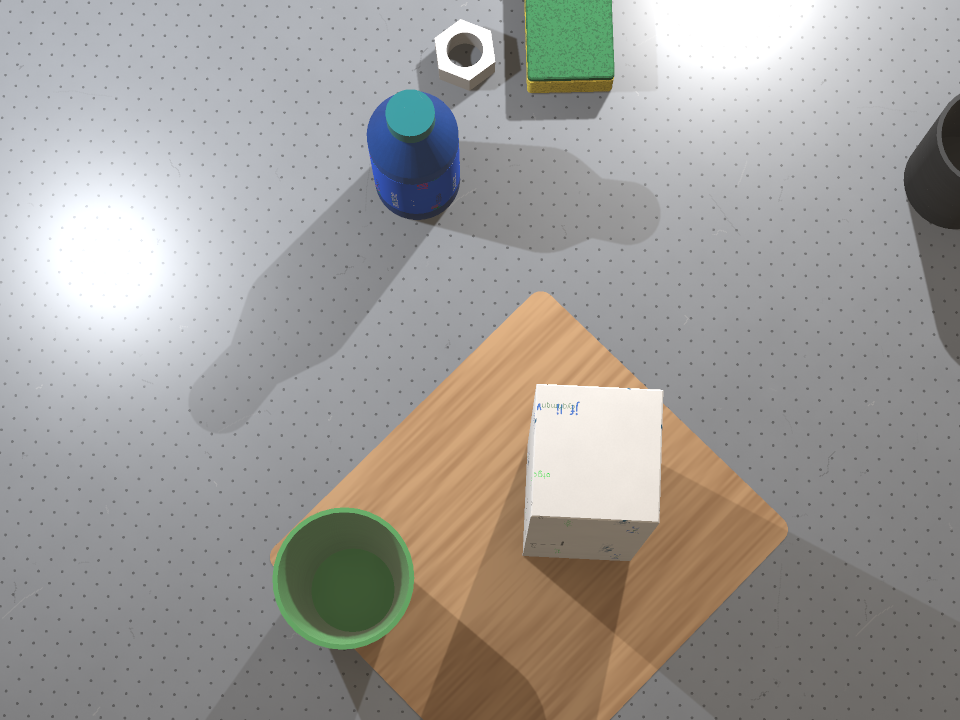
Query: Which is nearer to us in this shot, the spot at pixel [913, 563] or the box at pixel [592, 471]?
A. the box at pixel [592, 471]
B. the spot at pixel [913, 563]
Result: A. the box at pixel [592, 471]
Query: distance the box at pixel [592, 471] and the nut at pixel [465, 36]
A. 0.4m
B. 0.2m
Result: A. 0.4m
Query: Tell me how far into the scene the cup at pixel [343, 578] sits, measured from the camera.
A. 0.6m
B. 2.3m
C. 1.2m
D. 0.3m
Result: C. 1.2m
Query: How far off is the nut at pixel [465, 36] from whoever took this picture?
A. 1.3m
B. 2.8m
Result: A. 1.3m
Query: In this picture, how far from the camera is the spot at pixel [383, 609]?
A. 0.6m
B. 1.2m
Result: B. 1.2m
Query: I'd like the distance from the camera to the bottle at pixel [414, 154].
A. 1.2m
B. 4.4m
C. 1.8m
D. 2.8m
Result: A. 1.2m
Query: Length of the straight line joining the spot at pixel [383, 609] and the bottle at pixel [414, 154]?
A. 1.5m
B. 0.5m
C. 0.9m
D. 0.3m
Result: D. 0.3m
Query: Say whether the spot at pixel [537, 534] is located less than 0.63m from the camera that shot this.
A. No
B. Yes
Result: A. No
